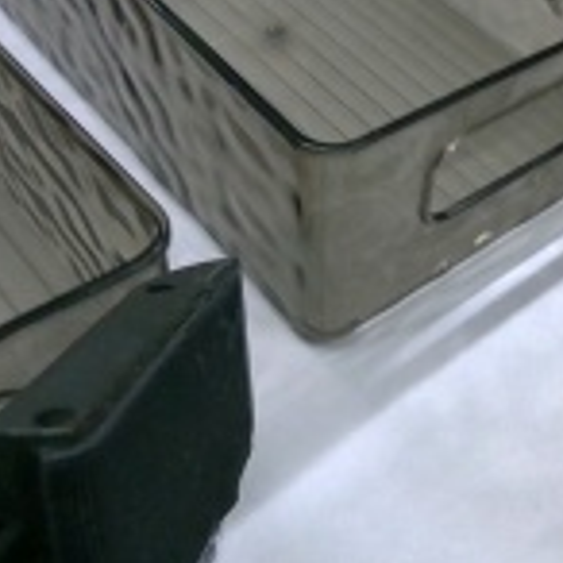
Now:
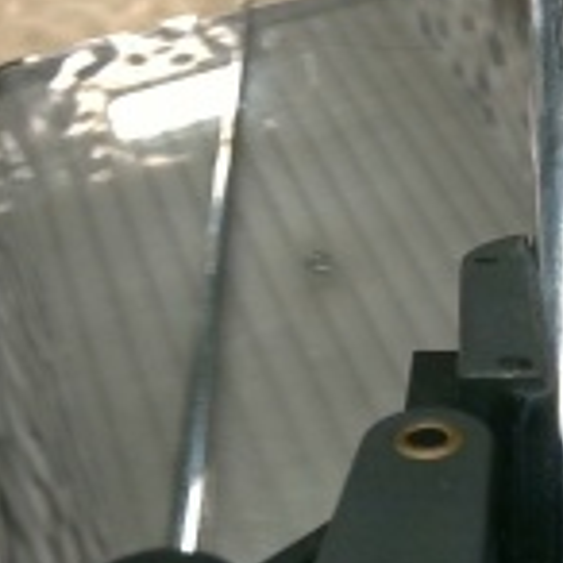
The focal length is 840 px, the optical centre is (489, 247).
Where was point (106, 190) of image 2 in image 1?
out of view
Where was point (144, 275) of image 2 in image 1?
out of view
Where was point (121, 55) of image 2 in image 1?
out of view
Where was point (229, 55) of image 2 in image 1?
out of view
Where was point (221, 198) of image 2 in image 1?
out of view
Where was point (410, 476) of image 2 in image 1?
on the gripper
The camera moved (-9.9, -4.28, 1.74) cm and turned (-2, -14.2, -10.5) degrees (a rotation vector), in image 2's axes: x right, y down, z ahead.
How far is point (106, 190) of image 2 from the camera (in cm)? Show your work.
Same point in image 1: out of view, so can't triangulate
Depth ≈ 25.9 cm
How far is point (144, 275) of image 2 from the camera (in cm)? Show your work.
Same point in image 1: out of view, so can't triangulate
Depth ≈ 24.1 cm
